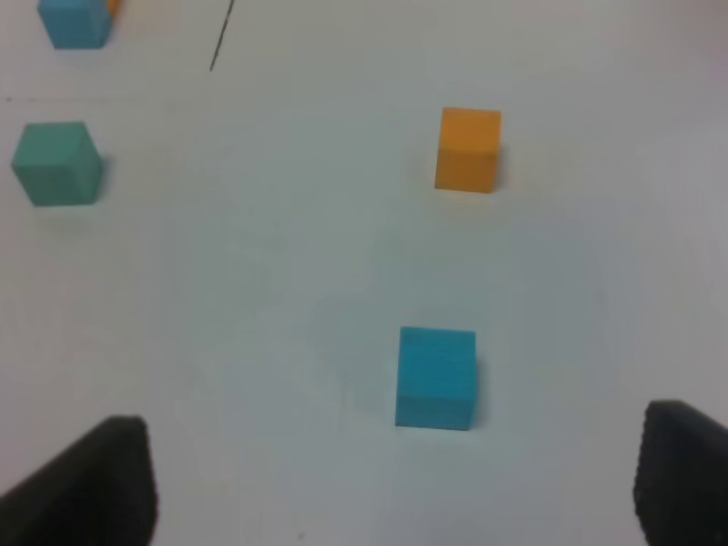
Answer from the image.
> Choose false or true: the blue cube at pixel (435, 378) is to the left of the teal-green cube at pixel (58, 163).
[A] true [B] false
[B]
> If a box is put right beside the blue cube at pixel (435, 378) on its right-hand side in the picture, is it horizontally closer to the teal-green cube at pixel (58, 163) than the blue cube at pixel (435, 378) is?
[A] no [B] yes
[A]
